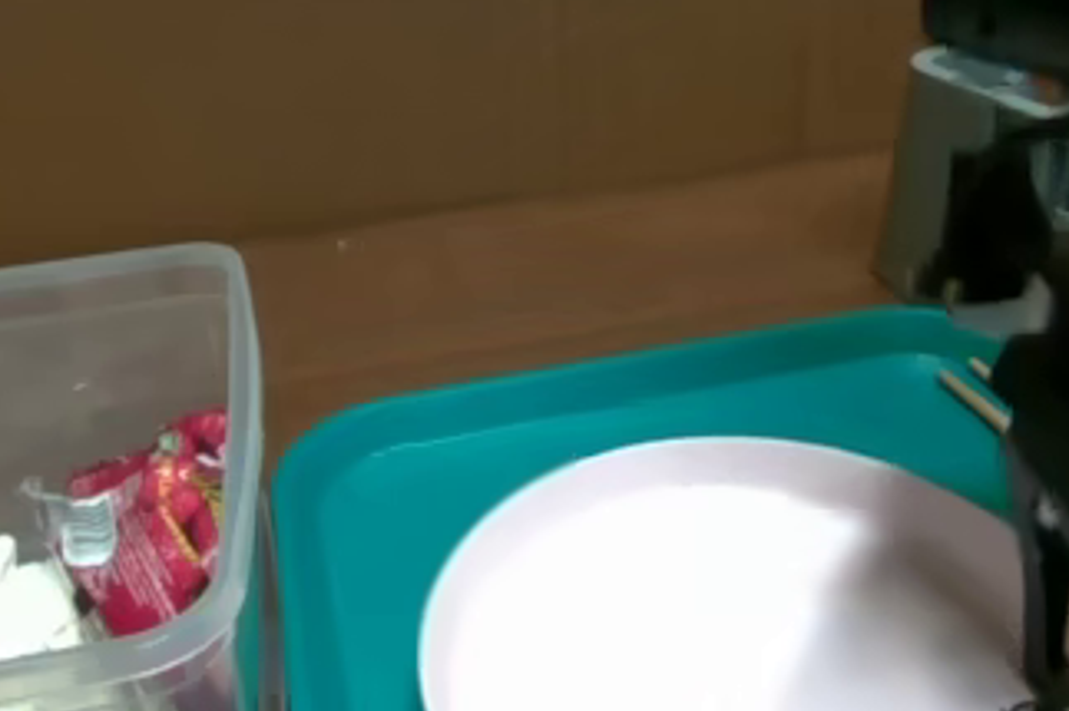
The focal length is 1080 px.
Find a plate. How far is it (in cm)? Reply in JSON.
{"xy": [723, 626], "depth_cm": 31.4}
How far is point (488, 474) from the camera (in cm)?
39.7
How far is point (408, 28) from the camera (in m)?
0.568
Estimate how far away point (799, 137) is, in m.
0.642
